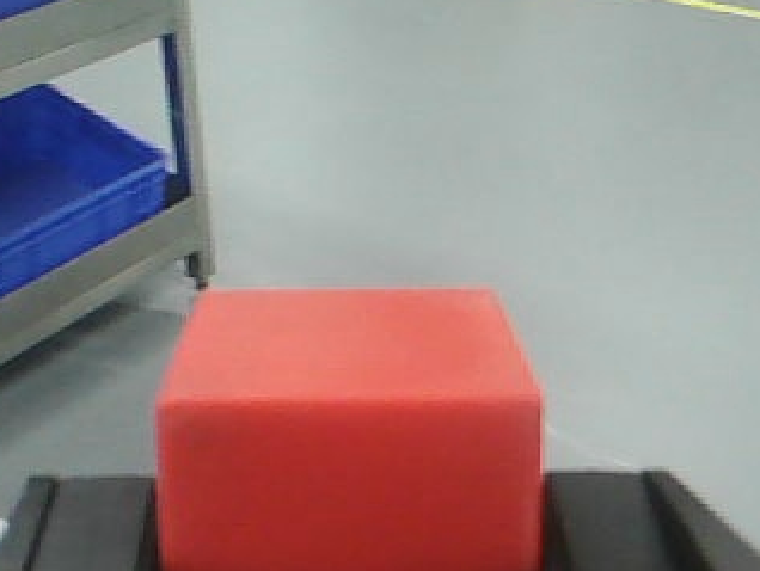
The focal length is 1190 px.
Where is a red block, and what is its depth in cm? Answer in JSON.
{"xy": [350, 488], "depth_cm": 13.1}
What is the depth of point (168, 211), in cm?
189.9
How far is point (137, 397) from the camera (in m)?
1.775
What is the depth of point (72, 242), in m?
1.763
